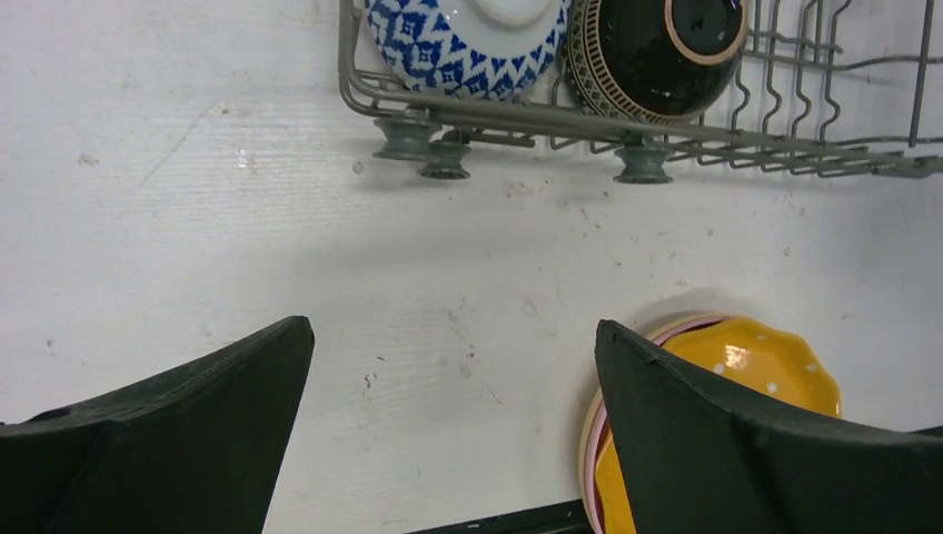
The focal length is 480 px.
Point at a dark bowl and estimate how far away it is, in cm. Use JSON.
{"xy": [653, 49], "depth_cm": 25.8}
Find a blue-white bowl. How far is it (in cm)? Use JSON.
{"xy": [469, 49], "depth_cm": 23.4}
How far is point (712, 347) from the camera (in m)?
0.332
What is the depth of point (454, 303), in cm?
31.0
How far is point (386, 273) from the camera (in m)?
0.296
